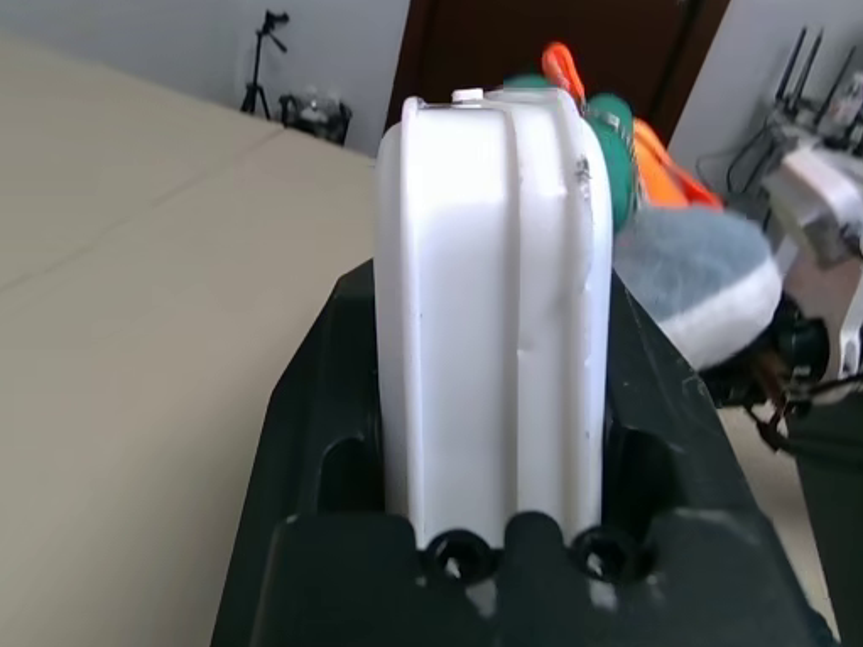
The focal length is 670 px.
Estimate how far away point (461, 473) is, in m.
0.080
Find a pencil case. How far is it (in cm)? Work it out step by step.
Position in the image: (500, 264)
Edges: (377, 317), (608, 317)
Size in the image = 608 - 377 = 231 px
True size ≈ 2.7 cm
Distance from the camera = focal length × true size / size in the image = 670 × 2.7 / 231 = 7.8 cm
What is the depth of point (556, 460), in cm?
7.9
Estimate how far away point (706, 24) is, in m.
2.011
